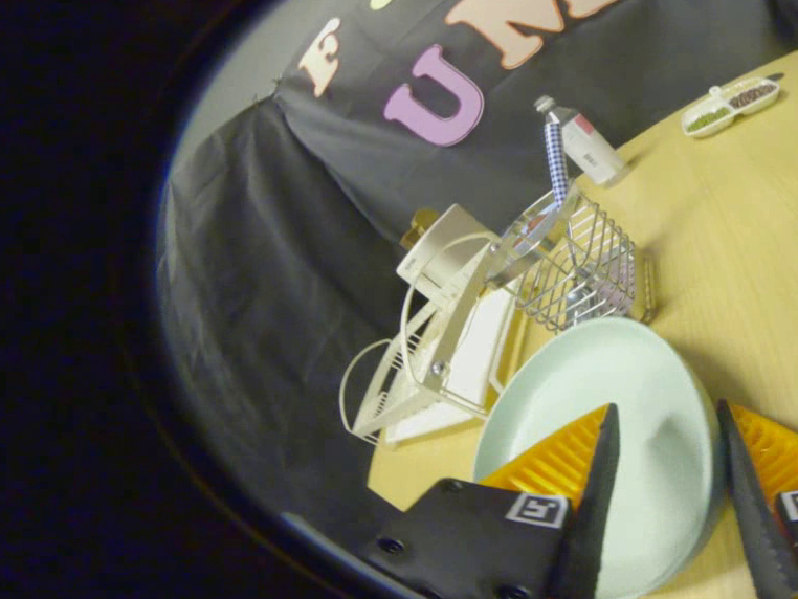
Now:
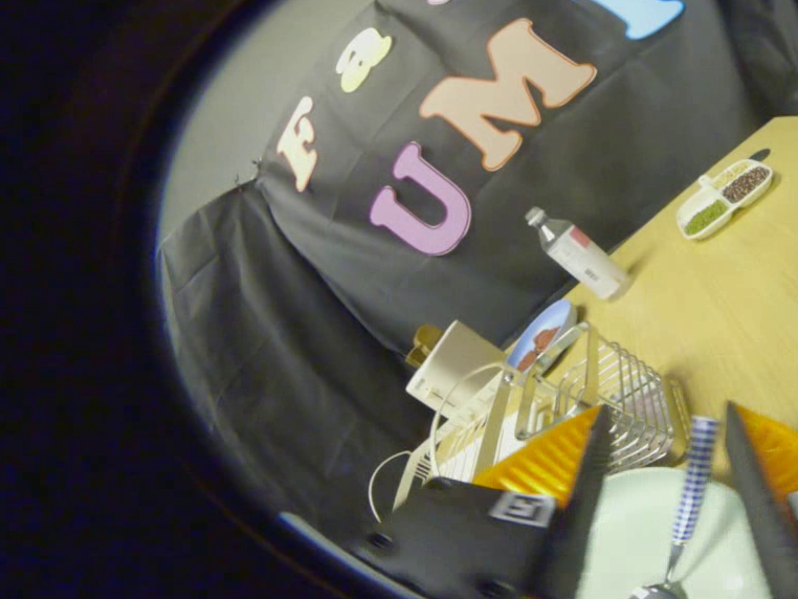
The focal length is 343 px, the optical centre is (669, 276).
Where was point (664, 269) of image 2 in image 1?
[661, 163]
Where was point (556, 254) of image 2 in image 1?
[559, 138]
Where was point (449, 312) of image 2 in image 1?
[450, 197]
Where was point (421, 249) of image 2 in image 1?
[430, 140]
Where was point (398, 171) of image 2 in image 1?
[417, 70]
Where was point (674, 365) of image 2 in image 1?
[651, 243]
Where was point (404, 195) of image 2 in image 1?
[420, 91]
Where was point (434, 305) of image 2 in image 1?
[436, 191]
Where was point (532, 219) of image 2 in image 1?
[540, 105]
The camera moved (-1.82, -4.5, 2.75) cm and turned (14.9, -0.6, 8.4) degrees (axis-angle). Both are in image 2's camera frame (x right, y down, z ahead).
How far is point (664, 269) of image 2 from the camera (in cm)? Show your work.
Same point in image 1: (661, 163)
Lens distortion: too large to triangulate
Depth ≈ 47.5 cm
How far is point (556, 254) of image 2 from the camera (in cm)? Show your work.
Same point in image 1: (559, 138)
Lens distortion: too large to triangulate
Depth ≈ 47.5 cm
